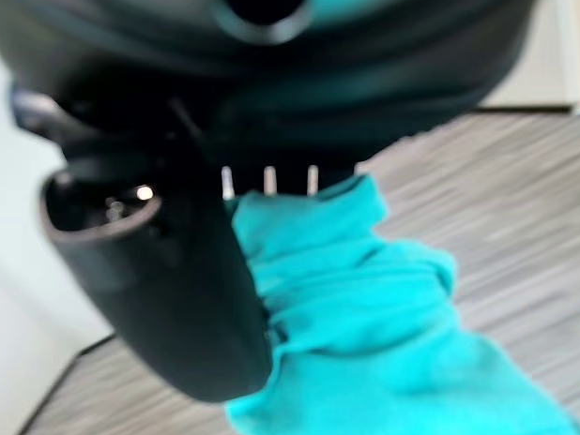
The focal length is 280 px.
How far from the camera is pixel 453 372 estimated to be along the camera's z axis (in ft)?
0.29

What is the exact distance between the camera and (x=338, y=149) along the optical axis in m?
0.07

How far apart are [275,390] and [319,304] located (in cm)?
3.1

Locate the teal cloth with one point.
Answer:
(367, 314)

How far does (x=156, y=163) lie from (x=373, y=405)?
0.09 m

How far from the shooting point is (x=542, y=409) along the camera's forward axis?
79 millimetres

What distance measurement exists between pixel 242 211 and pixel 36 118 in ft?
0.21

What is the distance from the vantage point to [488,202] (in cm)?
113.4

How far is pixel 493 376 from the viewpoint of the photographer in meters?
0.09

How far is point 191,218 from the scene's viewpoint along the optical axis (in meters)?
0.06

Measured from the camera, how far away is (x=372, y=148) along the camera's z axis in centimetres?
7.0

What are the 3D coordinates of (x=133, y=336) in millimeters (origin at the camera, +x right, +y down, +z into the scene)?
(-36, 27, 64)

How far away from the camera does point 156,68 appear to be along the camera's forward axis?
4.6 cm

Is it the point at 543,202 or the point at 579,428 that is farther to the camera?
the point at 543,202

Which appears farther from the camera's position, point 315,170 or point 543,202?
point 543,202

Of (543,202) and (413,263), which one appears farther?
(543,202)

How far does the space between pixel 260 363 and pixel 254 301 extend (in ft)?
0.07

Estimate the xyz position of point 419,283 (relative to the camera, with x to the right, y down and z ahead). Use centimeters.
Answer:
(4.3, 2.2, 9.4)
